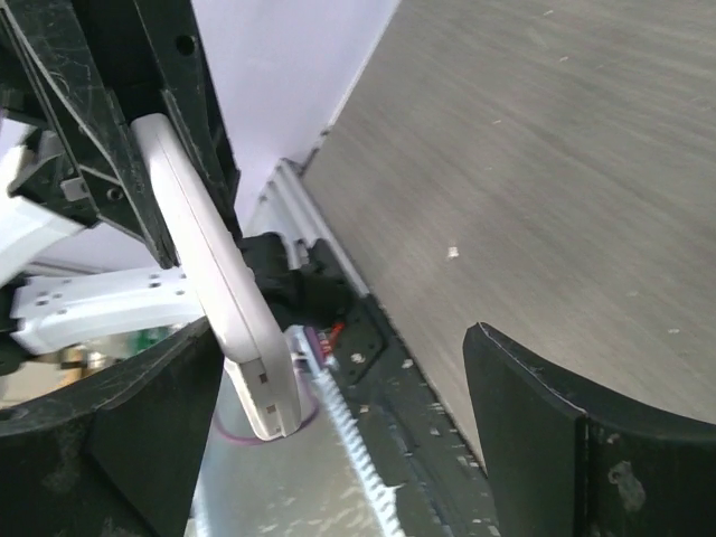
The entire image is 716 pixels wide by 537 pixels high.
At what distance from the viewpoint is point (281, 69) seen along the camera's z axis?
686 mm

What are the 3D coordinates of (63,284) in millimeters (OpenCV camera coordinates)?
(-282, 16, 457)

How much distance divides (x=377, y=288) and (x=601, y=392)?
0.448 m

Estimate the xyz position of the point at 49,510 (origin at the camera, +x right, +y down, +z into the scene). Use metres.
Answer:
(-0.040, 0.032, 0.062)

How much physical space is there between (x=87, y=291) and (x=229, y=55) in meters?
0.375

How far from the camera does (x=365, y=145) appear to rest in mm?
609

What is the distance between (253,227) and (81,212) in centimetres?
48.5

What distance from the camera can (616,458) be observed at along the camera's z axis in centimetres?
6.2

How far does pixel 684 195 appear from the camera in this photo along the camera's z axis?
1.028ft

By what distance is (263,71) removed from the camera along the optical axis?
0.678 metres

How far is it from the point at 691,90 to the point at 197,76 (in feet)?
1.050

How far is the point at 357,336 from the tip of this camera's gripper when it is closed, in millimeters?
386

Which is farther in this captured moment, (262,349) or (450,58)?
(450,58)

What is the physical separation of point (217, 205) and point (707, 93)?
325 millimetres

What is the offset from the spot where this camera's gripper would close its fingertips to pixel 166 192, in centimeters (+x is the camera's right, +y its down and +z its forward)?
(-5.9, -4.2, 1.0)

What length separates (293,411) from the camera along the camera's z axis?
142mm

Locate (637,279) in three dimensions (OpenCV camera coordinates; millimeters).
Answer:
(188, 7, 325)

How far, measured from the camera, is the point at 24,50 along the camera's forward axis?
181 millimetres

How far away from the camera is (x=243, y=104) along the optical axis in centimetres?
70.1

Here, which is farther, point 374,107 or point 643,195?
point 374,107

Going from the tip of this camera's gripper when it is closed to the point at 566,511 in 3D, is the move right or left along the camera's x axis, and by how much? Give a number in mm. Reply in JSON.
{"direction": "right", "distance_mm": 38}

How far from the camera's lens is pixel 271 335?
0.408 ft

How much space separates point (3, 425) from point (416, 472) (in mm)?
420

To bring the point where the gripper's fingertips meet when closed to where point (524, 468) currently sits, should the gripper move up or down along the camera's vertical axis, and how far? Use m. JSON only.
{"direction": "down", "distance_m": 0.022}

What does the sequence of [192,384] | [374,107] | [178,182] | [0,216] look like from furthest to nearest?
[374,107]
[0,216]
[178,182]
[192,384]

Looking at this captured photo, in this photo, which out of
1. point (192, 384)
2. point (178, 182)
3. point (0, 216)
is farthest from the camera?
point (0, 216)

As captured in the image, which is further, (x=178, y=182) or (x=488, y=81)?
(x=488, y=81)
